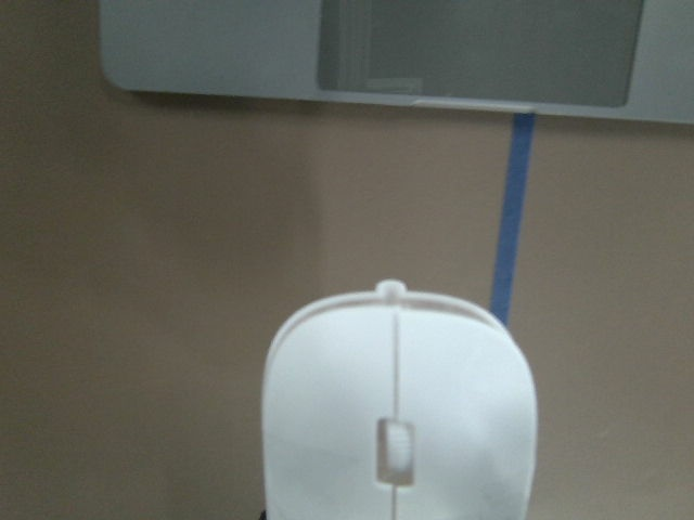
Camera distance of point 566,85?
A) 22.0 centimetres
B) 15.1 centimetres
A)
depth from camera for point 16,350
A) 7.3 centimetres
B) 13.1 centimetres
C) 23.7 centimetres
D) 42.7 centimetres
C)
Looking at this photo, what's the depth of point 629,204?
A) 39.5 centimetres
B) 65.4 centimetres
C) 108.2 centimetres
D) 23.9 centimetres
D)
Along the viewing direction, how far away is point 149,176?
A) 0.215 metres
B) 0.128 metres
A)
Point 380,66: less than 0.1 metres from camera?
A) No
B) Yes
A)
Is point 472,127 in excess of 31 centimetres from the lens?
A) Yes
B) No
B)
